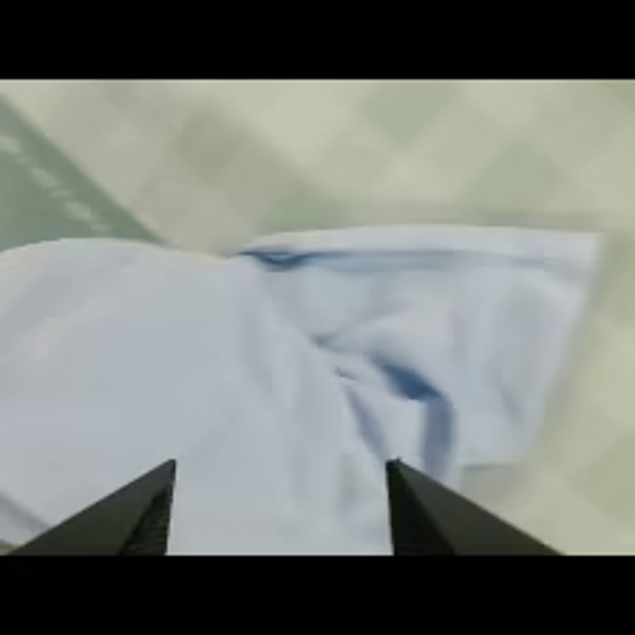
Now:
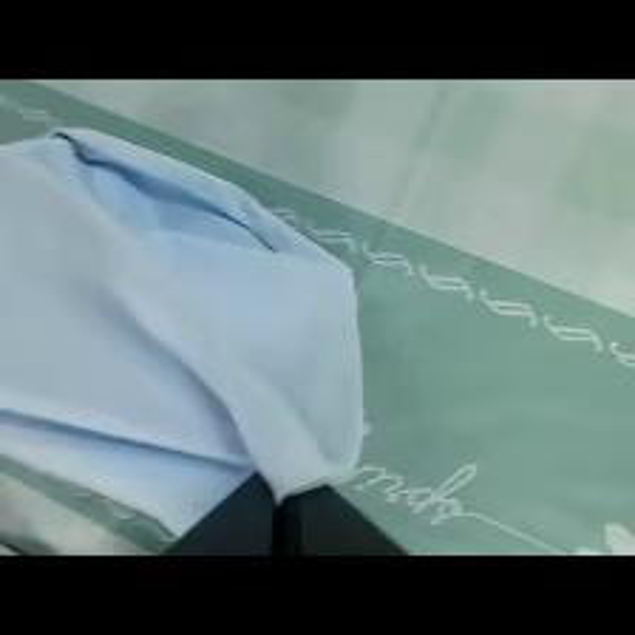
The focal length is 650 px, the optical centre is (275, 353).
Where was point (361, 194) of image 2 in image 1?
[507, 504]
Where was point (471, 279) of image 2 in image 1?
out of view
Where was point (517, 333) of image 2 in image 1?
out of view
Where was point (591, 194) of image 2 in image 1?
out of view
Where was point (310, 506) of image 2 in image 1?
on the gripper
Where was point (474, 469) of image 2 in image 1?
out of view
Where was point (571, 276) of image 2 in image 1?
out of view
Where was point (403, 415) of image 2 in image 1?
out of view
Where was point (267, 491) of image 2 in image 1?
on the gripper
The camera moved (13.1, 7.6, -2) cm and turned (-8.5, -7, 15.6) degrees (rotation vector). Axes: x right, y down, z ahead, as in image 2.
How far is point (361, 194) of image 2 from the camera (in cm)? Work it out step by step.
Same point in image 1: (507, 504)
Lens distortion: small
Corrected for the turn = (507, 504) rotated by (8.5, 7, -15.6) degrees = (616, 331)
Parallax in x = 616 − 361 = 255 px
Pixels from centre = 616 − 275 = 341 px
Depth = (focal length × move right − pixels from centre × move ahead) / parallax = (650 × 13.1 − 341 × (-2)) / 255 = (8515 − (-682)) / 255 = 9197 / 255 = 36.1 cm
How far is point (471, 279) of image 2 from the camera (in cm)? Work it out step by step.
Same point in image 1: out of view, so can't triangulate
Depth ≈ 34.7 cm
